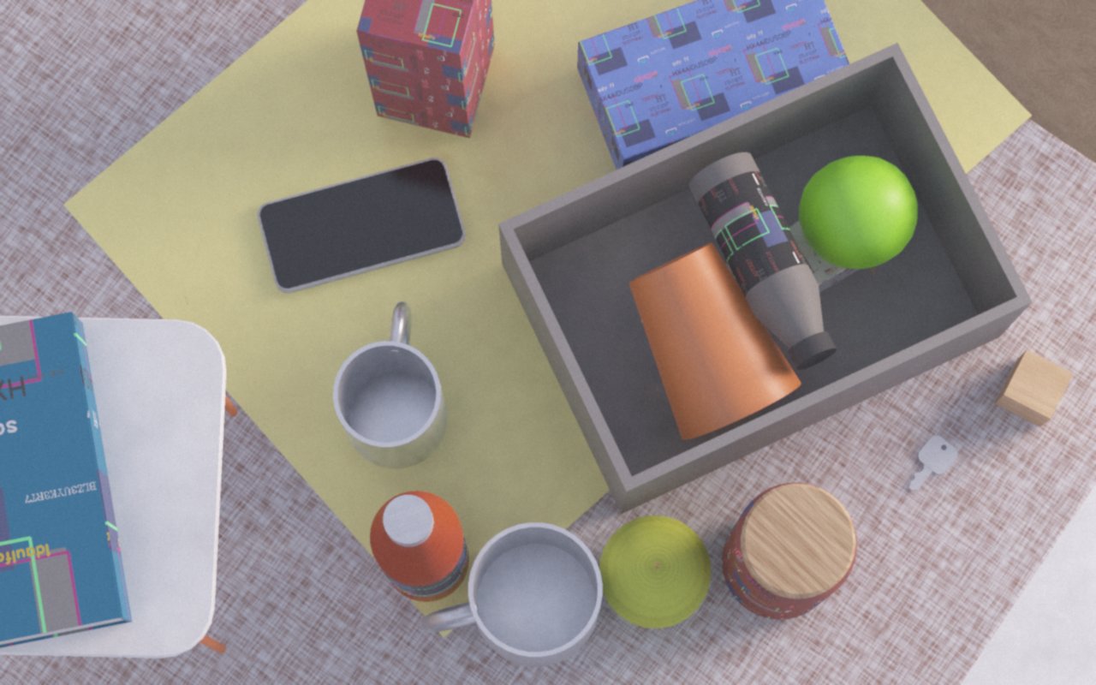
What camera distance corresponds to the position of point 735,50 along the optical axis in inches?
67.39

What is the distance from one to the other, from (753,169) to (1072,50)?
0.69 m

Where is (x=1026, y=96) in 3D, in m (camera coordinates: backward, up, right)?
(-2.395, 0.243, 0.473)

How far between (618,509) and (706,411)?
0.13 meters

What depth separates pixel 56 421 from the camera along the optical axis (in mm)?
1462

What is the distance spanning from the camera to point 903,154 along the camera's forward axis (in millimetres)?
1736

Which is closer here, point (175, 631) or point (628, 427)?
point (175, 631)

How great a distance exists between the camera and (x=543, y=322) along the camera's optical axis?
5.350ft

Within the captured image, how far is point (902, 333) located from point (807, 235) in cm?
12.4

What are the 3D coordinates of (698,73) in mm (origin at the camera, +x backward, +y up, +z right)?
(-1708, 190, 106)

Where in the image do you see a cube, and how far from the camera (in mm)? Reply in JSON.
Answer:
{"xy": [1033, 388], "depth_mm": 1692}

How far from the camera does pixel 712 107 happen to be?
1704mm

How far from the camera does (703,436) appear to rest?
1.72 m

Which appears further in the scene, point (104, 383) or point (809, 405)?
point (809, 405)

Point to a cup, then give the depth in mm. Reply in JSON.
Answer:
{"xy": [708, 343], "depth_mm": 1619}

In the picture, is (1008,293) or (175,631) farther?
(1008,293)

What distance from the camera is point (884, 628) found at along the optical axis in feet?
5.56

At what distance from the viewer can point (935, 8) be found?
2.35 metres

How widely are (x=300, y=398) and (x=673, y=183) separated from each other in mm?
306
